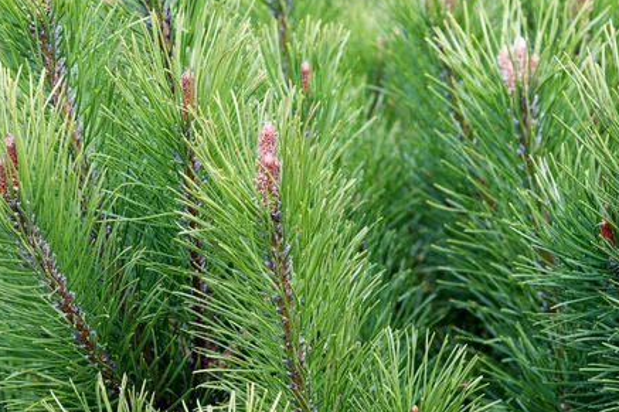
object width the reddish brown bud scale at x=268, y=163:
0.8 cm
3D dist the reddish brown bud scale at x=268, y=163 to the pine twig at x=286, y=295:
5.9 cm
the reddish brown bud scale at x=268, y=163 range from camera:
56.1 cm
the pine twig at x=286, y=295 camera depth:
58.8 cm
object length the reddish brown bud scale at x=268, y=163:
2.9 cm
